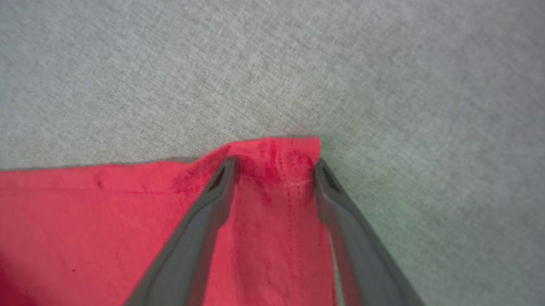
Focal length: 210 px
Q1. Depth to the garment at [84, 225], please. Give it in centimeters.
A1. 12.3 cm.

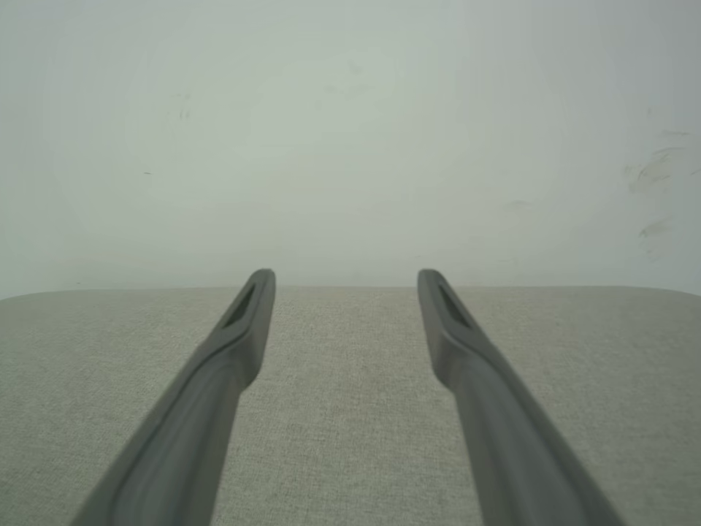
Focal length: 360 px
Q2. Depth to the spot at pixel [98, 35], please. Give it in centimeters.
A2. 56.5 cm.

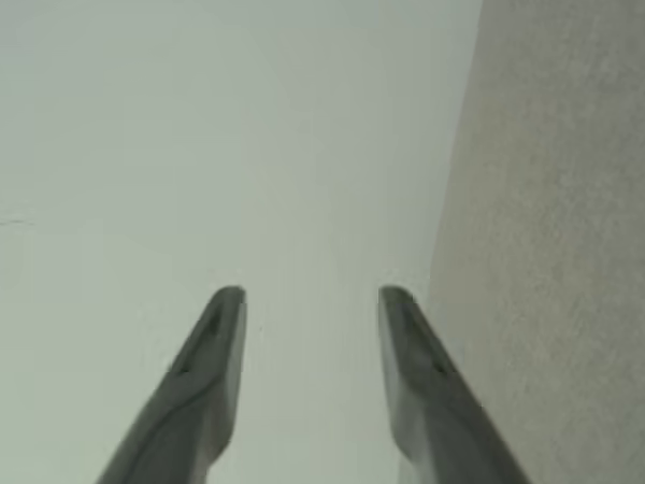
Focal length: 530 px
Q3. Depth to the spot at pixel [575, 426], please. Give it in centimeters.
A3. 22.4 cm.

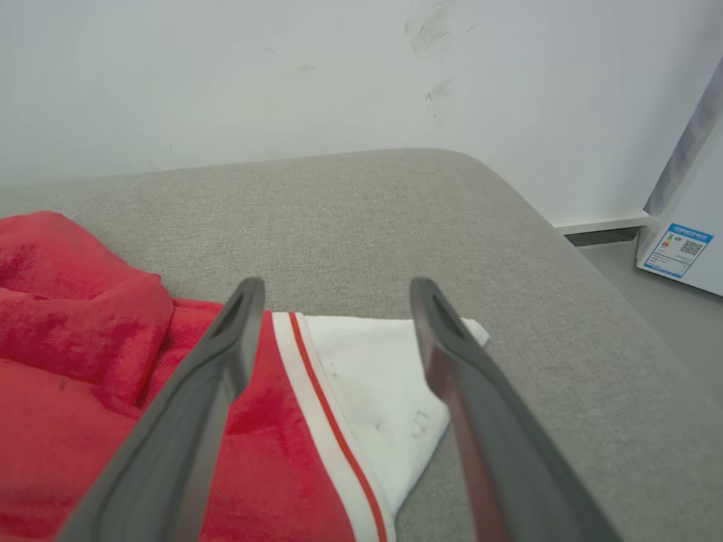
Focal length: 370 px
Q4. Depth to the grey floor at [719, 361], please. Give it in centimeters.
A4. 62.5 cm.

